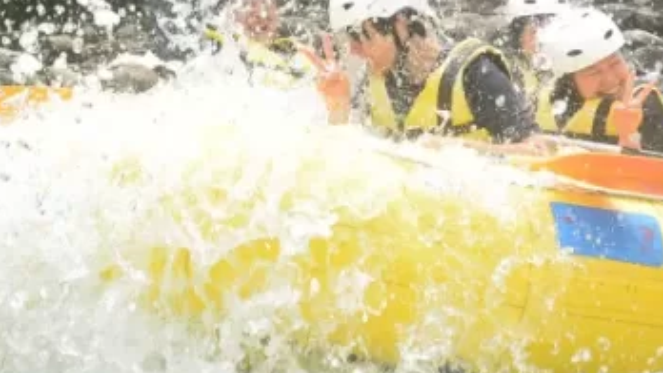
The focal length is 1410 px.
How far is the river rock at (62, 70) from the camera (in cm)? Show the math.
Edge pixels: (64, 52), (64, 87)
Physical span ≈ 31.2 cm
Span in pixels = 87 − 52 = 35 px
Depth = focal length × physical span ÷ span in pixels = 1410 × 31.2 ÷ 35 = 1256.9 cm
